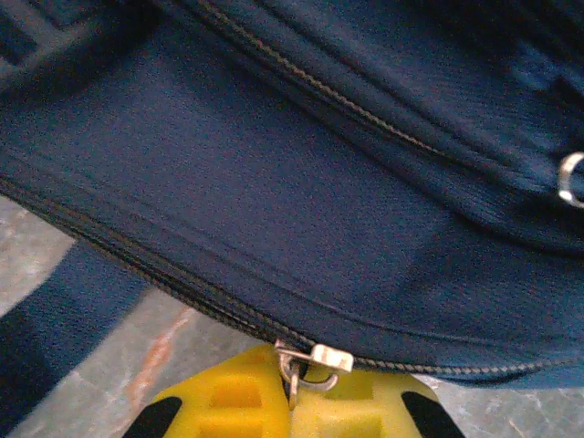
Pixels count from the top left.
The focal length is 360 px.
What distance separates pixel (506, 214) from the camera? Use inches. 3.3
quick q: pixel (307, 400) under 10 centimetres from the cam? Yes.
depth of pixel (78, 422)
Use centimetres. 10.2
